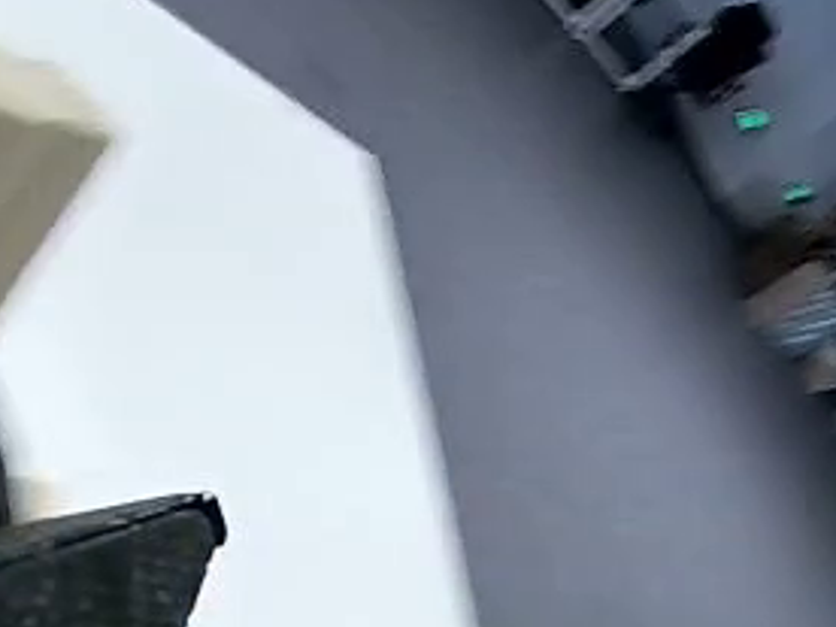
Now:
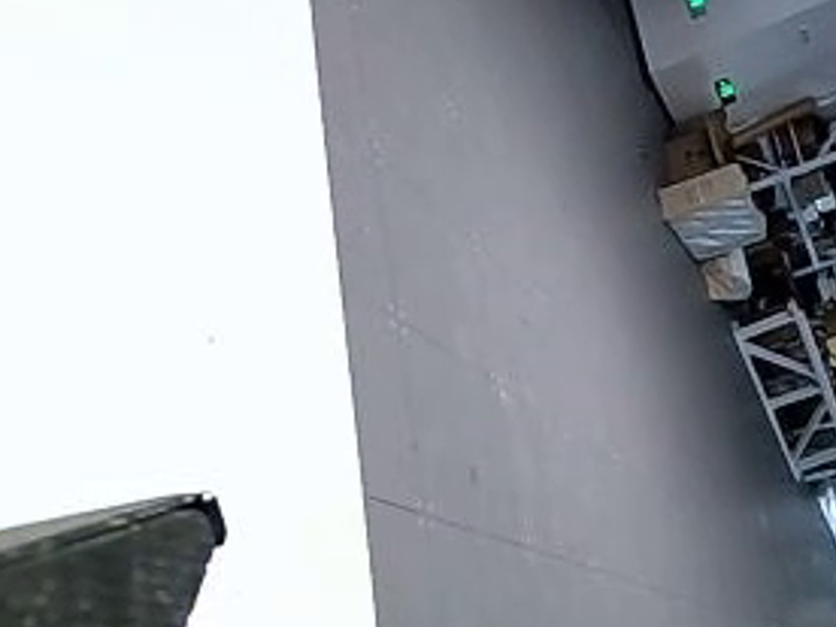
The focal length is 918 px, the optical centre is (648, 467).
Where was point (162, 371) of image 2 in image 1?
[299, 576]
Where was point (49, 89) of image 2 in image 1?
[187, 377]
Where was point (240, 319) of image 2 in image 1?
[357, 520]
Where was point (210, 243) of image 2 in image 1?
[324, 464]
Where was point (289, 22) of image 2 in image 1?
[365, 268]
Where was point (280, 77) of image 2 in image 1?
[363, 314]
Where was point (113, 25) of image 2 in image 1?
[228, 315]
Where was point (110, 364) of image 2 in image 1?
[258, 580]
